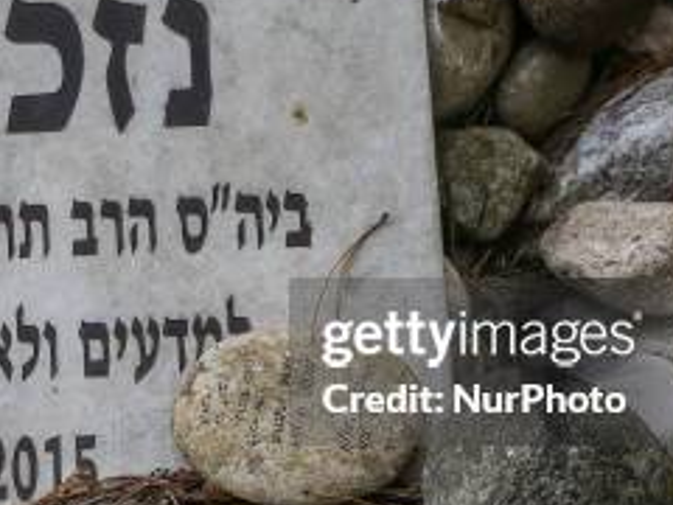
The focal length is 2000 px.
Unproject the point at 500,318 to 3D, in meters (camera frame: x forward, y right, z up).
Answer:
(3.00, 0.24, -0.10)

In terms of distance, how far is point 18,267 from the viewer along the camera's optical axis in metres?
2.93

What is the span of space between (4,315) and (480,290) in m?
0.72

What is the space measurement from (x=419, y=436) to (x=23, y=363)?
23.0 inches

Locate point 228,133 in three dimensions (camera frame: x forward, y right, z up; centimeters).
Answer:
(297, -16, 18)

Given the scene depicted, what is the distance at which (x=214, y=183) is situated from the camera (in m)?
2.96

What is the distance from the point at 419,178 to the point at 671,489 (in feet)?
2.18

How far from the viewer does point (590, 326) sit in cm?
295

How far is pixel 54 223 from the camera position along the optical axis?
294cm

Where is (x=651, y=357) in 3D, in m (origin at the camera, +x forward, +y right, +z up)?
(2.91, 0.44, -0.15)

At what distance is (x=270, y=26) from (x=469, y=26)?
0.31 metres

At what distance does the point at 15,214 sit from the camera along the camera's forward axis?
2.94 meters

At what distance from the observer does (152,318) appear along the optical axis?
2936 mm

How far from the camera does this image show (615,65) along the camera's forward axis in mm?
3181

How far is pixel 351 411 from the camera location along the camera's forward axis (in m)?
2.82

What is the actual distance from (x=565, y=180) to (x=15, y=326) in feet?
2.83

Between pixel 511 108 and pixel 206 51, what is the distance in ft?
1.60

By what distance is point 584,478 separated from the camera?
2.51 m
